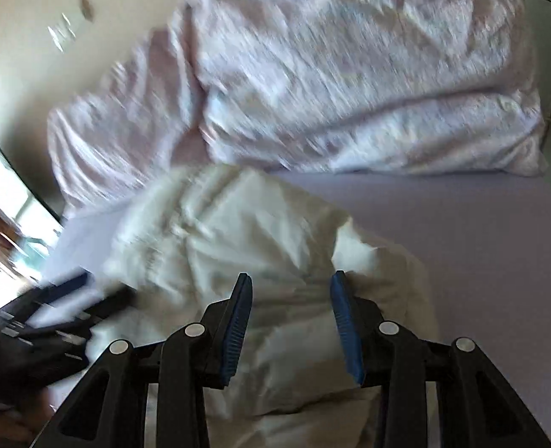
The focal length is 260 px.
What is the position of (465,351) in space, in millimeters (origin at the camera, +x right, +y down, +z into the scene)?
(56, 39, 56)

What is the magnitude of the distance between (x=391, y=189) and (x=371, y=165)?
46 millimetres

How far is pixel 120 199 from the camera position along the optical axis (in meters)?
0.529

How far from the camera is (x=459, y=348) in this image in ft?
0.191

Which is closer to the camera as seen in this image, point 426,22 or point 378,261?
point 378,261

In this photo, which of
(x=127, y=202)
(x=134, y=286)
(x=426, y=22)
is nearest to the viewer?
(x=134, y=286)

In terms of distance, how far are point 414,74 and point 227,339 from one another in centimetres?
34.8

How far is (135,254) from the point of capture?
0.172 m

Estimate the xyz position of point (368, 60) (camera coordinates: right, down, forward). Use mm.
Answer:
(116, -207, 269)

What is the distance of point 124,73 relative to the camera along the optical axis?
381mm

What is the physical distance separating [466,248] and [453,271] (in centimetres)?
3.8

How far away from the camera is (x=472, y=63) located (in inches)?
8.94

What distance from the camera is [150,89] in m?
0.394

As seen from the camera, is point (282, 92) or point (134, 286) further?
point (282, 92)

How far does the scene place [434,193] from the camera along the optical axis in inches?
12.36

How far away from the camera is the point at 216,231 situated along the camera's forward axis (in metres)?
0.151

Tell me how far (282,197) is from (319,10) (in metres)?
0.292

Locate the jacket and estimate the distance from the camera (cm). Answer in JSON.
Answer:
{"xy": [225, 244], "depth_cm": 14.4}
